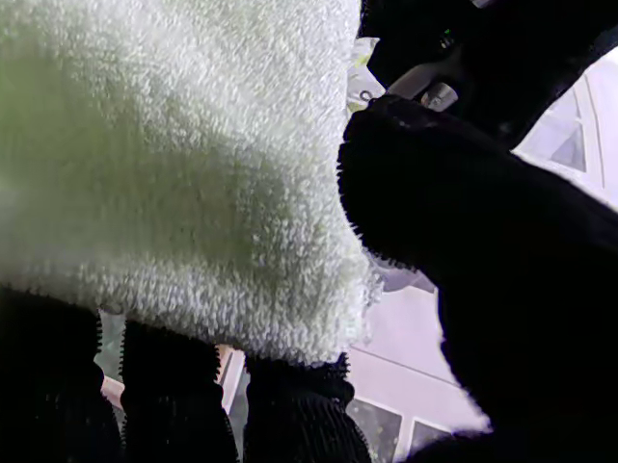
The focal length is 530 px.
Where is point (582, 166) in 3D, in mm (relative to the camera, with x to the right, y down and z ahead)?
(337, -86, 742)

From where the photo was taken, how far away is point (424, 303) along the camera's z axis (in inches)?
24.59

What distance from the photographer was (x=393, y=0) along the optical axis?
0.694 ft

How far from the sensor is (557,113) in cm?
77.6

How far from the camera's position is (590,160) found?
0.749 meters

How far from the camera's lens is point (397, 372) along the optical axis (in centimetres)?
60.0

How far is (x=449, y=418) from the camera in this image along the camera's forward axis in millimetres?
612

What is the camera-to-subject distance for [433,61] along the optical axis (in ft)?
0.725

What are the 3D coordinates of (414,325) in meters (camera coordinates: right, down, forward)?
(0.108, 0.101, 0.615)

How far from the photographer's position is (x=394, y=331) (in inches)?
23.87

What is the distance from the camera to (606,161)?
0.754m

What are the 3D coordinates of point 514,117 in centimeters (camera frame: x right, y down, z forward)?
(7.8, -4.5, 22.3)

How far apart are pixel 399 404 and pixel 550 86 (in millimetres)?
442
